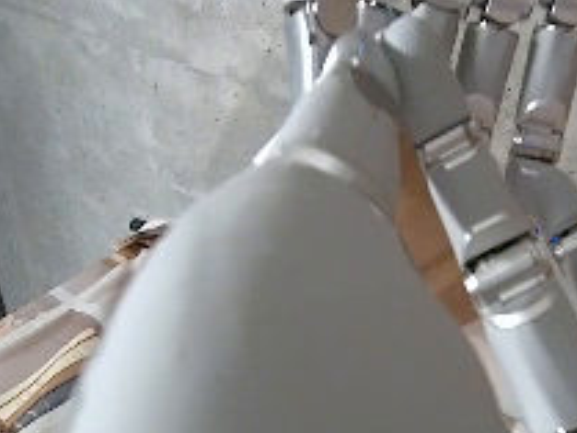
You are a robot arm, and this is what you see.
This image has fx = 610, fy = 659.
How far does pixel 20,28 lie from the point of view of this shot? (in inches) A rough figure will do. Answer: approximately 46 in
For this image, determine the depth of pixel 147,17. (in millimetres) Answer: approximately 991 mm
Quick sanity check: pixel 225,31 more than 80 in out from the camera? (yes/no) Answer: no
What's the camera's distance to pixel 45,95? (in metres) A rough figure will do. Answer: approximately 1.20 m
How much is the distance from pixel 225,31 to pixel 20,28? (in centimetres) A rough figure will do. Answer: approximately 43 cm
